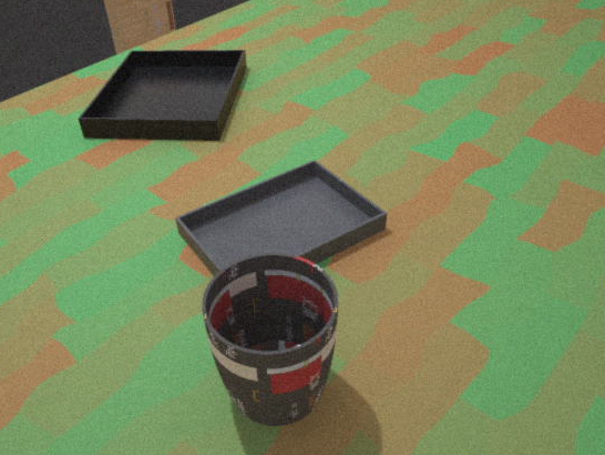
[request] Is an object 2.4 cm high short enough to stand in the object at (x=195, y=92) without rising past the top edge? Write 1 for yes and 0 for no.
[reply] 0
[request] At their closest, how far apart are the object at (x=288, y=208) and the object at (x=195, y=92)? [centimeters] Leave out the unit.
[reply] 8.5
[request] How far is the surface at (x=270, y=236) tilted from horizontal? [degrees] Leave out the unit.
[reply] 0
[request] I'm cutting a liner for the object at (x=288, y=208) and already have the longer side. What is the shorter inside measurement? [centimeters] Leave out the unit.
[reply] 7.2
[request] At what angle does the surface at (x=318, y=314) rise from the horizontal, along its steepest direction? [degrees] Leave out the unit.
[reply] 86
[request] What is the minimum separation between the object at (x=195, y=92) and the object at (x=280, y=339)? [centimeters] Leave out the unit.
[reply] 20.7
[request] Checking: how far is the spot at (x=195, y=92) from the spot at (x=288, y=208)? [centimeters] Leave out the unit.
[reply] 19.5
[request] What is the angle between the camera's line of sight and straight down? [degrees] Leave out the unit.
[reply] 50
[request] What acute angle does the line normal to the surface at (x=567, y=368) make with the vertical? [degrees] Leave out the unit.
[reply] 0
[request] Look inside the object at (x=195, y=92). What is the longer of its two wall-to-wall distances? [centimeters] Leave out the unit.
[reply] 13.3
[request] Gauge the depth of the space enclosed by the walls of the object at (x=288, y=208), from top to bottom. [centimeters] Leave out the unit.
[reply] 1.1
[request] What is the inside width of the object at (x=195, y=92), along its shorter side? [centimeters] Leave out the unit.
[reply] 11.2
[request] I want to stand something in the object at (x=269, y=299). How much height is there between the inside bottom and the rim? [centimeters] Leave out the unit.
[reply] 5.5
